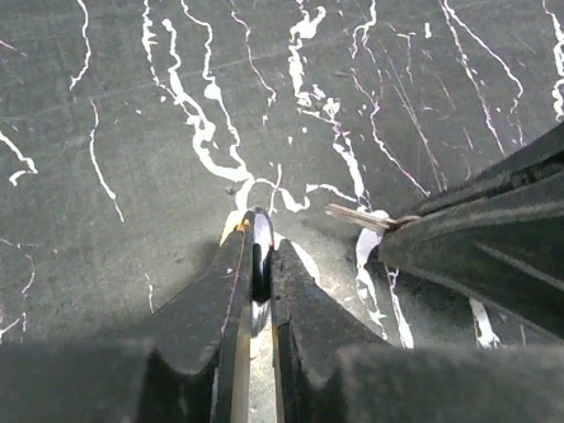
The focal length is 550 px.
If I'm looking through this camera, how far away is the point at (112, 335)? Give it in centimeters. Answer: 20.2 cm.
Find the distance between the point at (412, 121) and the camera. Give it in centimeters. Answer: 25.4 cm.
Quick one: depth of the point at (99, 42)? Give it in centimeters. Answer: 23.1 cm.
